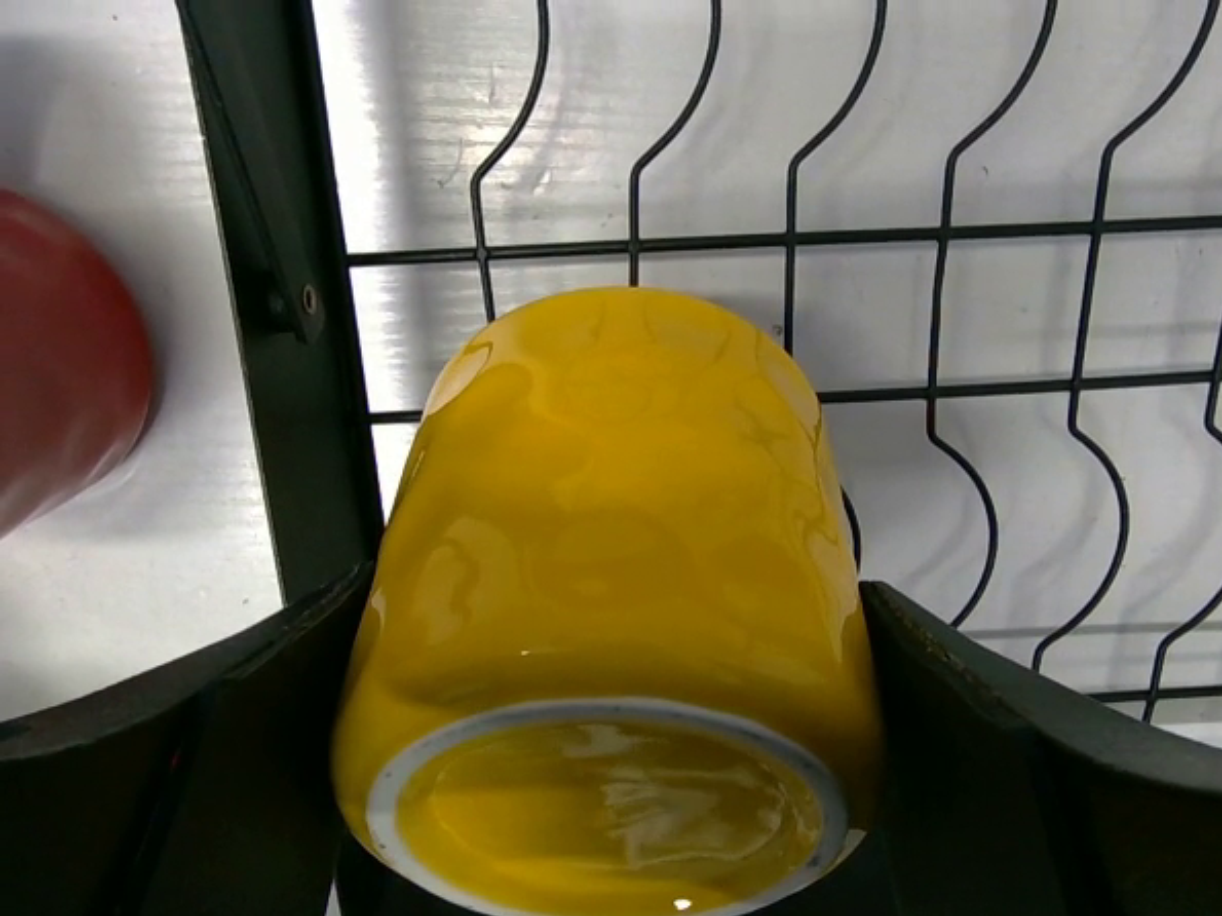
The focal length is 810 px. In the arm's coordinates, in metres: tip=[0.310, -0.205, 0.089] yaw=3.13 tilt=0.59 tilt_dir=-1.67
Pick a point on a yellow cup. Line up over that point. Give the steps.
Yellow cup: at (608, 728)
Going straight down, the gripper lands at: (622, 593)
Error right in the picture ≈ -0.002 m
Error up in the picture ≈ 0.009 m (as if seen from straight overhead; perspective puts the point's pixel below the landing spot)
Picture right, in the arm's axes = (cos(yaw), sin(yaw)) = (cos(3.13), sin(3.13)) = (-1.000, 0.012)
Picture up, in the arm's axes = (-sin(yaw), cos(yaw)) = (-0.012, -1.000)
Move = error right × picture right + error up × picture up = -0.002 × (-1.000, 0.012) + 0.009 × (-0.012, -1.000) = (0.002, -0.009) m
New position = tip + move = (0.310, -0.205) + (0.002, -0.009) = (0.312, -0.214) m
Length of the move = √(0.002² + (-0.009)²) = 0.009 m
Lined up already (within 0.02 m)? 0.009 < 0.02, so yes
